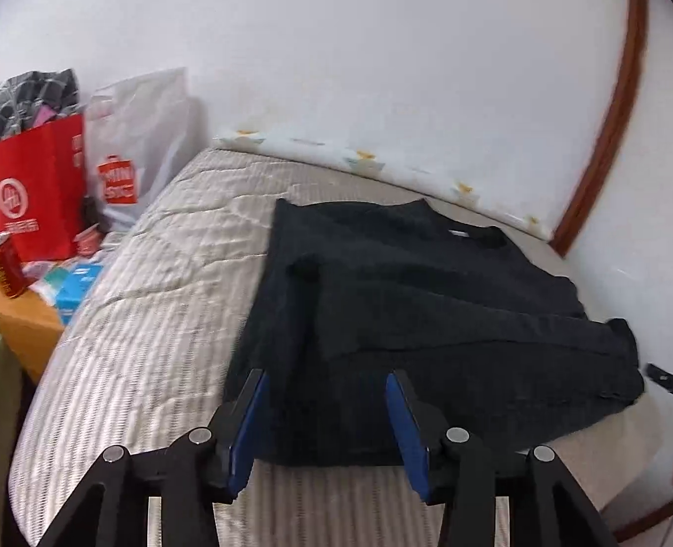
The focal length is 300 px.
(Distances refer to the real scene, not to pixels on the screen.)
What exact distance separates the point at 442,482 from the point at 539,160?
0.834 metres

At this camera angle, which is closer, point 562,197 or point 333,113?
point 333,113

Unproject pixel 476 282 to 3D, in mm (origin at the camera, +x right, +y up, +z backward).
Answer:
(169, -9, -344)

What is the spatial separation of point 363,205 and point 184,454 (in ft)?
1.268

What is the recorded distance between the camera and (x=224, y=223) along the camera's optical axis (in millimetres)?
335

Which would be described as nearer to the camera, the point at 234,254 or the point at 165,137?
the point at 234,254

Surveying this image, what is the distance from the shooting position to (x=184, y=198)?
14.14 inches

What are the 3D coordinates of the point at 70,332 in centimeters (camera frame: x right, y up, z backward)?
(-20.5, -4.0, -16.5)

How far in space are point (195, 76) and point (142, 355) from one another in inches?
21.95

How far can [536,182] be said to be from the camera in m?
0.665

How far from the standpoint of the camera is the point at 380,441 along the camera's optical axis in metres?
0.170

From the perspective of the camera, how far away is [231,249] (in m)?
0.301

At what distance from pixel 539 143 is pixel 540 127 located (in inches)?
1.67

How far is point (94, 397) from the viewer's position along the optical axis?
139mm

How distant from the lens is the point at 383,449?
168 mm

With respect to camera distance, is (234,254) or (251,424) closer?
(251,424)

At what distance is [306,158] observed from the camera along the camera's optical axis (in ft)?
1.830
